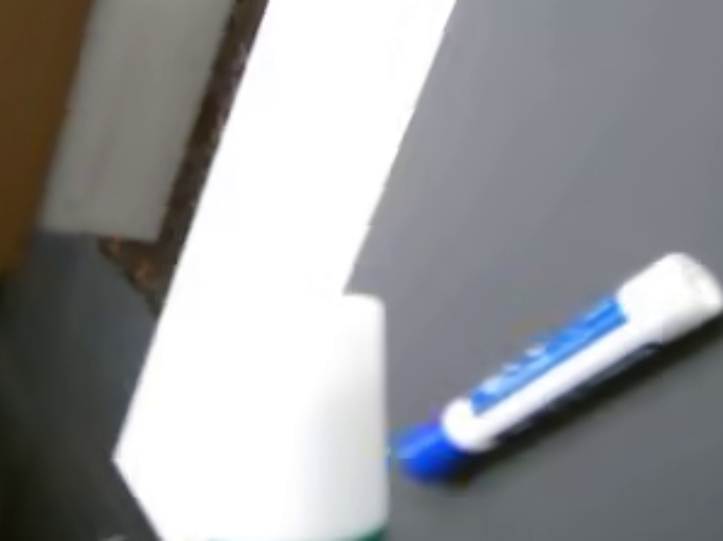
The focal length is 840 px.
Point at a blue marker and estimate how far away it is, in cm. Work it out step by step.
Location: (661, 304)
Opposite edges: (539, 339), (571, 394)
Apparent span = √((571 − 539)² + (394 − 339)²) = 64 px
Real span ≈ 1.9 cm
Depth = focal length × real span ÷ apparent span = 840 × 1.9 ÷ 64 = 24.9 cm
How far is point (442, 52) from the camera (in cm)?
32.8
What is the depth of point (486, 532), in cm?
30.6
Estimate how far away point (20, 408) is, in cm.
284.3
